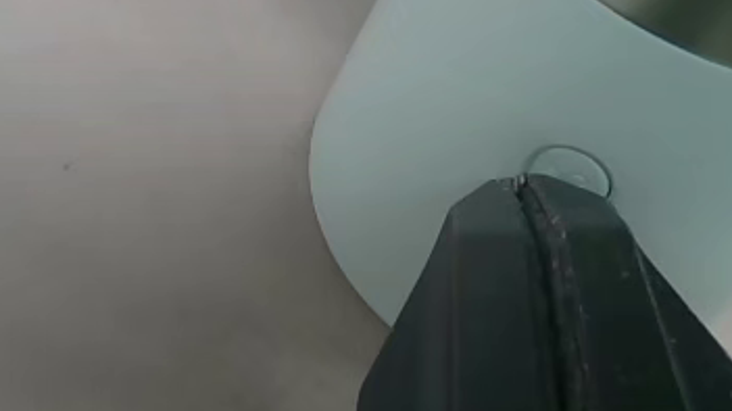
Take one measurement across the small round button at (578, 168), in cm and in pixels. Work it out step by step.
True size ≈ 1.0 cm
Opposite edges: (530, 155), (612, 178)
Size in the image = √((612 − 530)² + (178 − 155)²) = 85 px
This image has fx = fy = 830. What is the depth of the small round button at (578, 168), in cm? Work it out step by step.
Distance from the camera = focal length × true size ÷ size in the image = 830 × 1.0 ÷ 85 = 9.8 cm
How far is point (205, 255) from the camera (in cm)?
12.0
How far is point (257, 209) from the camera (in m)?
0.128
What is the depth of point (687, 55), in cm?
9.2
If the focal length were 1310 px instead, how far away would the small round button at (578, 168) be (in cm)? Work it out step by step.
Distance from the camera = focal length × true size ÷ size in the image = 1310 × 1.0 ÷ 85 = 15.4 cm
